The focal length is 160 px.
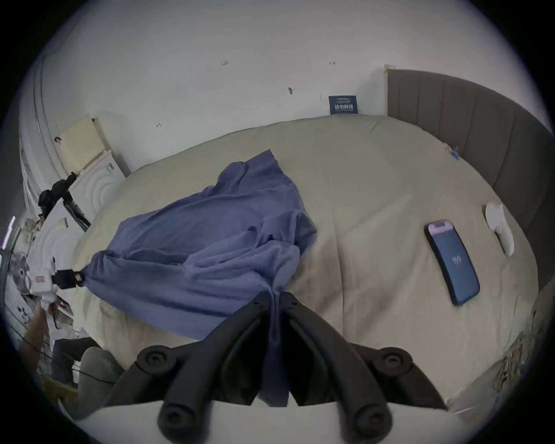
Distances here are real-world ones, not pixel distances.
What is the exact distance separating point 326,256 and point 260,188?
19.9 cm

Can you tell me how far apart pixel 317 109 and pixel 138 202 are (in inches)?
43.01

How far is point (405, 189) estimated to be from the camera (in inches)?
10.87

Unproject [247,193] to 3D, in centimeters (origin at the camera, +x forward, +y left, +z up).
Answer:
(32.5, 6.2, 5.8)

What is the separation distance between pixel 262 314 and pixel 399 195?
1.103 feet

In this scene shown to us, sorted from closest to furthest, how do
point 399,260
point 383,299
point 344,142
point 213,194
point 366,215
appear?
point 383,299, point 399,260, point 366,215, point 213,194, point 344,142

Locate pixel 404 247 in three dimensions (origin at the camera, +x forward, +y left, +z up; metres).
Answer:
(0.205, -0.198, -0.039)

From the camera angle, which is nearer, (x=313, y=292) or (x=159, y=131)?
(x=313, y=292)

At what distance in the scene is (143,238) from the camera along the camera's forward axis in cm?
30.7

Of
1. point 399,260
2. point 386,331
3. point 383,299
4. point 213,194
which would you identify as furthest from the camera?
point 213,194

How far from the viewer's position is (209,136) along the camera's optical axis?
99.5cm

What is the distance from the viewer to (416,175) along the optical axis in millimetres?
290

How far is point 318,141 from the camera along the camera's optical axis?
51.5 cm

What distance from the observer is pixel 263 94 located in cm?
78.9

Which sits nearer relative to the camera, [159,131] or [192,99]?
[192,99]

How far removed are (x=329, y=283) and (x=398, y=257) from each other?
0.372ft

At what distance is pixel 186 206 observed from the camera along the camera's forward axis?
1.124ft

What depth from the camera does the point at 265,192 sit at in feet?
1.063

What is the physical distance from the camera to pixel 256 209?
29.8 centimetres

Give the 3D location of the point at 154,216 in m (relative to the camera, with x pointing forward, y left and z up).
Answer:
(0.347, 0.318, 0.014)

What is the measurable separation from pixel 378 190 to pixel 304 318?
0.315m

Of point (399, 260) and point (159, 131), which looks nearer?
point (399, 260)
